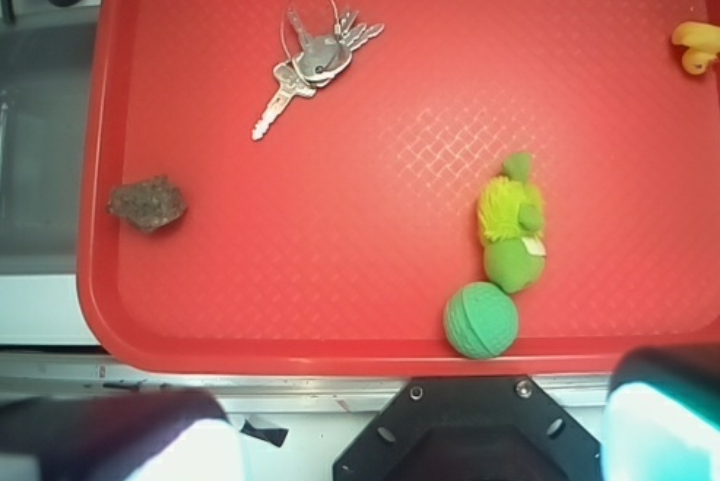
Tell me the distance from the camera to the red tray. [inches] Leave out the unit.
10.3
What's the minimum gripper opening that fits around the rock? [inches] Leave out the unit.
1.6
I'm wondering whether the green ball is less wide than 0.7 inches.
No
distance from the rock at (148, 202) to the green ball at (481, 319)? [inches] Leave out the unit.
7.7
